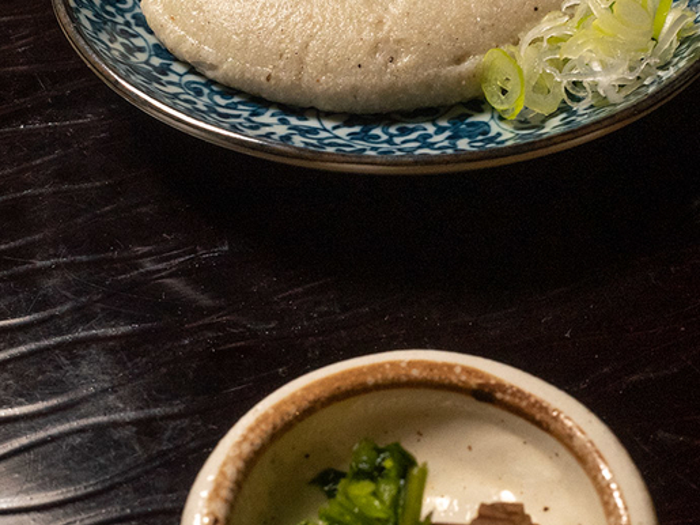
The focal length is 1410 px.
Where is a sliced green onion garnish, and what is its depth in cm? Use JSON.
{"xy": [586, 51], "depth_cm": 34.5}
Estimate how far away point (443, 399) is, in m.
0.279
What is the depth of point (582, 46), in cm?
34.5
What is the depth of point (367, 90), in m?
0.348
